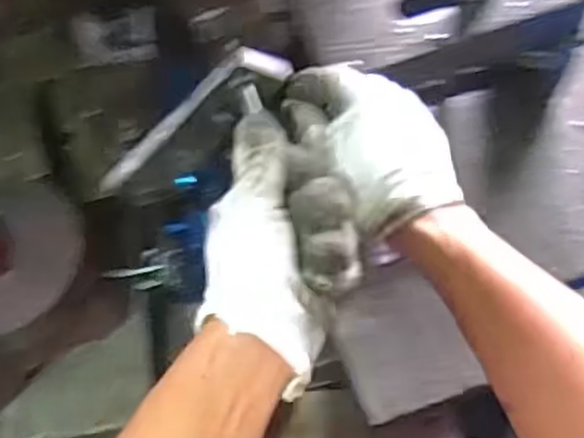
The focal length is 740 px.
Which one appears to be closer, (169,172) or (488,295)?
(488,295)

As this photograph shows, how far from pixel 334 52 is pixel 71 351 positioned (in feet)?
0.89

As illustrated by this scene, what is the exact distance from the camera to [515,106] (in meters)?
0.61

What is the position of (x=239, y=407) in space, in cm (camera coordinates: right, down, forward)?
(-2.3, 8.3, 32.0)

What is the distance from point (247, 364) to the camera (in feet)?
1.05

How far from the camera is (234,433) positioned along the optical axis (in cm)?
31.9

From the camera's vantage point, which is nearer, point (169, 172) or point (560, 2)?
point (169, 172)

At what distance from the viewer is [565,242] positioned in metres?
0.59

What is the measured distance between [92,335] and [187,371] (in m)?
0.19

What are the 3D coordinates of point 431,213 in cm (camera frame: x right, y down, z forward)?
(7.1, -0.2, 38.7)

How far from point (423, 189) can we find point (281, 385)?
0.427 feet

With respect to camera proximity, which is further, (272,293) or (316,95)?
(316,95)

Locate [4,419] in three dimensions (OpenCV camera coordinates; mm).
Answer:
(-189, 132, 468)

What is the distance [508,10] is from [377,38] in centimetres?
9.1

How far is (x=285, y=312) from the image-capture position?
0.33m

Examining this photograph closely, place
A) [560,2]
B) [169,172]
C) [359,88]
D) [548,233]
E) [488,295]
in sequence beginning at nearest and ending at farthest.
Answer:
[488,295] → [359,88] → [169,172] → [560,2] → [548,233]

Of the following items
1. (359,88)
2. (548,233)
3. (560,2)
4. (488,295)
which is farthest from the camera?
(548,233)

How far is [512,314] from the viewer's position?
347mm

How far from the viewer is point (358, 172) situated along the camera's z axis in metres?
0.40

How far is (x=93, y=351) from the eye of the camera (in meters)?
0.49

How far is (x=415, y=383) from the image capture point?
48.4 centimetres

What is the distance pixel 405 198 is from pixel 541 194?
0.27m

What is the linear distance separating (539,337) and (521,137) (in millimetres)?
313
